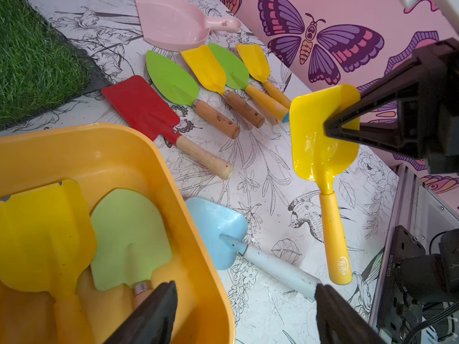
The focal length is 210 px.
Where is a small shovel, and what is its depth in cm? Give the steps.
Pixel: (176, 85)
Edge pixels: (146, 59), (237, 136)
Span in the image = √((237 - 146)² + (136 - 59)²) = 119 px
True span ≈ 18.6 cm
Depth = focal length · true span / span in the image = 210 · 18.6 / 119 = 32.8 cm
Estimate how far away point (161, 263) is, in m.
0.215
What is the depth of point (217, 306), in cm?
17.9
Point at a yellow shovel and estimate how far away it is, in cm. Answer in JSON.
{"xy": [324, 156], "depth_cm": 20.2}
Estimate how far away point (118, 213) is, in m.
0.222
